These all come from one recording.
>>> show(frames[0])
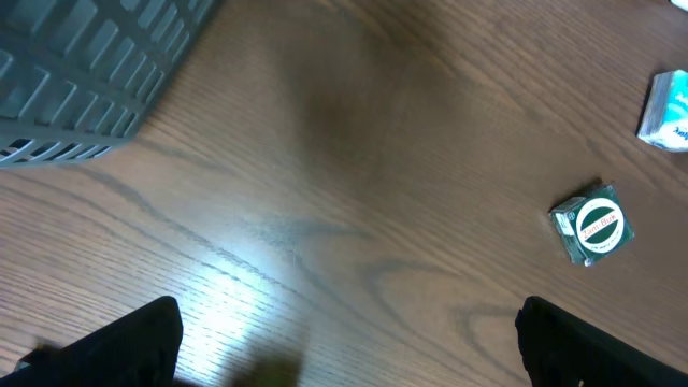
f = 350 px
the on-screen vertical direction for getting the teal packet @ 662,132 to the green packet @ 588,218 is down
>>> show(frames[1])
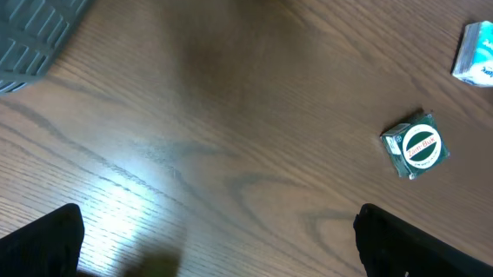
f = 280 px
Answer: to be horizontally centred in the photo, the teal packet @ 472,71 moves left.
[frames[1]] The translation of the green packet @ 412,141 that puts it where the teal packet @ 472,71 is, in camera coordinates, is 0.082 metres right, 0.088 metres up and 0.007 metres forward.
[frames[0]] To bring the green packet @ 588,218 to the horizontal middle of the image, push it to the left.
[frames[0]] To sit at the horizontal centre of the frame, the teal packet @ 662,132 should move left.
